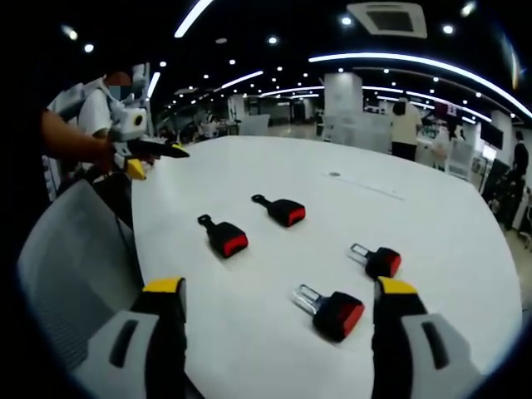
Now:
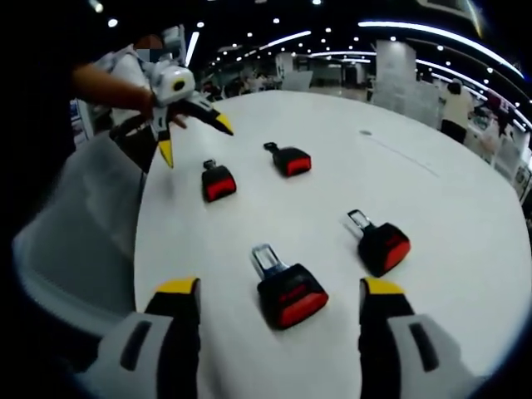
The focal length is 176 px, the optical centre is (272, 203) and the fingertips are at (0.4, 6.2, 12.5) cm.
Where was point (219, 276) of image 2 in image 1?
[269, 320]
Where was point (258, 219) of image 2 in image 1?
[280, 266]
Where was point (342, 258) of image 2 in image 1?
[357, 280]
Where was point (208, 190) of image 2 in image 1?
[223, 248]
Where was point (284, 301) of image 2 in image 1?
[341, 318]
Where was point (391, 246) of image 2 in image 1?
[390, 262]
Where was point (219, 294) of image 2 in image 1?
[278, 333]
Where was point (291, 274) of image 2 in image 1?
[337, 299]
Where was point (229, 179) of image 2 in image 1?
[241, 236]
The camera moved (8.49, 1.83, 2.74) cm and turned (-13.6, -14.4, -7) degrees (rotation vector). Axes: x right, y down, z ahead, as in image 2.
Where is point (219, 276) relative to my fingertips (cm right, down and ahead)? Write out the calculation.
In image 1: (269, 320)
Lens distortion: significant, but it mostly cancels in the depth
Without the rotation = (269, 320) rotated by (13.6, 14.4, 7) degrees = (301, 270)
Parallax in x = 301 - 219 = 82 px
Pixels from centre = 301 - 272 = 29 px
Depth = (focal length * move right - pixels from centre * move ahead) / parallax = (176 * 8.49 - 29 * 2.74) / 82 = (1494.24 - 79.46) / 82 = 1414.78 / 82 = 17.3 cm
Right of the camera ~ -5.7 cm
Down from the camera ~ 7.8 cm
From the fingertips = (right, down, depth) - fingertips = (-5.7, 7.8, 17.3) - (0.4, 6.2, 12.5) = (-6.1, 1.6, 4.8) cm
Would closing now pinch that exact spot? no
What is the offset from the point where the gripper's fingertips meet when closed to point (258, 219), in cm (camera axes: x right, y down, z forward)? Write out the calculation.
In image 1: (280, 266)
Lens distortion: small
Without the rotation = (280, 266) rotated by (13.6, 14.4, 7) degrees = (319, 226)
Parallax in x = 319 - 258 = 61 px
Pixels from centre = 319 - 272 = 47 px
Depth = (focal length * move right - pixels from centre * move ahead) / parallax = (176 * 8.49 - 47 * 2.74) / 61 = (1494.24 - 128.78) / 61 = 1365.46 / 61 = 22.4 cm
Right of the camera = (x - centre x) * depth / focal length = (258 - 272) * 22.4 / 176 = -1.8 cm
Down from the camera = (y - centre y) * depth / focal length = (219 - 203) * 22.4 / 176 = 2.0 cm
From the fingertips = (right, down, depth) - fingertips = (-1.8, 2.0, 22.4) - (0.4, 6.2, 12.5) = (-2.2, -4.2, 9.9) cm
Would closing now pinch that exact spot? no
